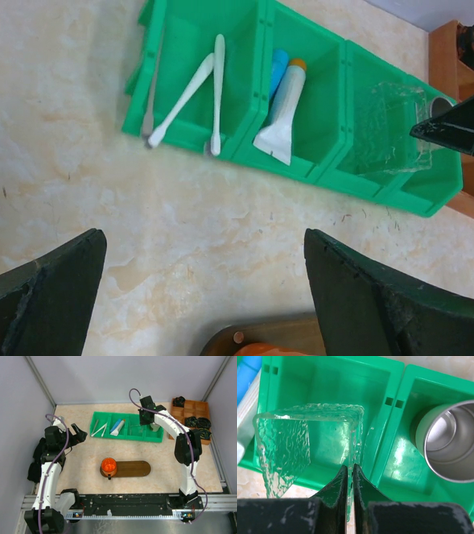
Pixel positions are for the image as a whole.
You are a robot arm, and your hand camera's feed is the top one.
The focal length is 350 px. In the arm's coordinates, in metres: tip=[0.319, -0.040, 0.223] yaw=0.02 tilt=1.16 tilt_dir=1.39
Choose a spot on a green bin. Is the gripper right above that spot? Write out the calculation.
Green bin: pixel (327, 162)
Going straight down, the gripper lands at: (108, 261)
Gap right in the image: about 0.234 m
Gap up in the image: about 0.118 m
Image right, in the arm's axes = (cos(yaw), sin(yaw)) = (cos(0.02), sin(0.02)) = (1.000, 0.020)
Image up, in the arm's axes = (-sin(yaw), cos(yaw)) = (-0.020, 1.000)
Move = gap right * image right + gap up * image up = 0.234 * (1.000, 0.020) + 0.118 * (-0.020, 1.000) = (0.232, 0.123) m
Target = tip + move = (0.319, -0.040) + (0.232, 0.123) = (0.551, 0.083) m
Distance to move = sqrt(0.232^2 + 0.123^2) = 0.263 m
Lined up (within 0.02 m)? 0.263 >= 0.02, so no
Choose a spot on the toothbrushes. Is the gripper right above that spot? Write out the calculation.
Toothbrushes: pixel (194, 88)
Going straight down, the gripper lands at: (108, 261)
Gap right in the image: about 0.073 m
Gap up in the image: about 0.186 m
Image right, in the arm's axes = (cos(yaw), sin(yaw)) = (cos(0.02), sin(0.02)) = (1.000, 0.020)
Image up, in the arm's axes = (-sin(yaw), cos(yaw)) = (-0.020, 1.000)
Move = gap right * image right + gap up * image up = 0.073 * (1.000, 0.020) + 0.186 * (-0.020, 1.000) = (0.069, 0.187) m
Target = tip + move = (0.319, -0.040) + (0.069, 0.187) = (0.388, 0.147) m
Distance to move = sqrt(0.069^2 + 0.187^2) = 0.199 m
Lined up (within 0.02 m)? 0.199 >= 0.02, so no
